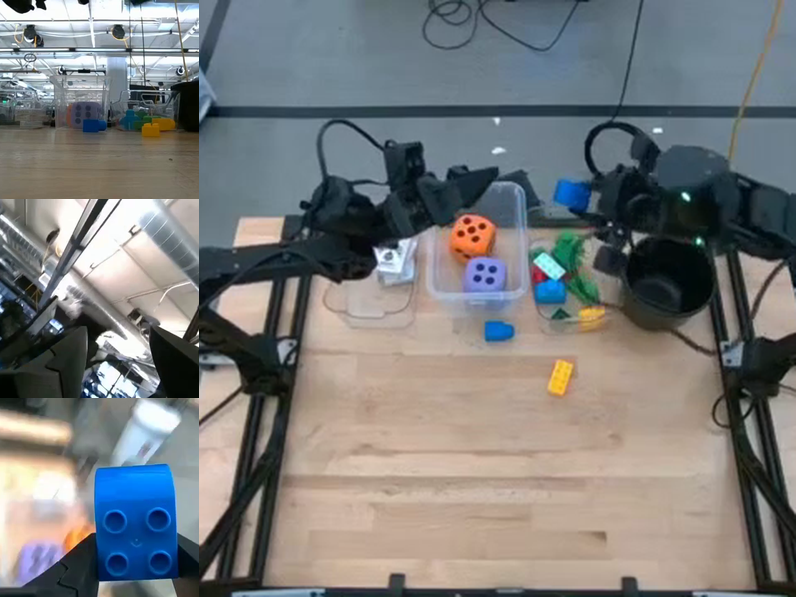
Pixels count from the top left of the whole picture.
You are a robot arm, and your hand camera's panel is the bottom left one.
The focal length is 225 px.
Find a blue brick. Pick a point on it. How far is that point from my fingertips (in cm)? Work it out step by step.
Where the fingertips would meet: at (133, 541), depth ≈ 10.9 cm
Blue brick: at (134, 523), depth ≈ 8.6 cm
Forward = object depth − fingertip depth = 8.6 − 10.9 = -2.3 cm
Right of the fingertips ≈ -0.2 cm
Down from the fingertips ≈ -1.1 cm
Distance = √(forward² + right² + down²) = √((-2.3)² + (-0.2)² + (-1.1)²) = 2.6 cm
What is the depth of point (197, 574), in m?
0.072
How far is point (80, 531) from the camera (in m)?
0.508
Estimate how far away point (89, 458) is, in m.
0.795
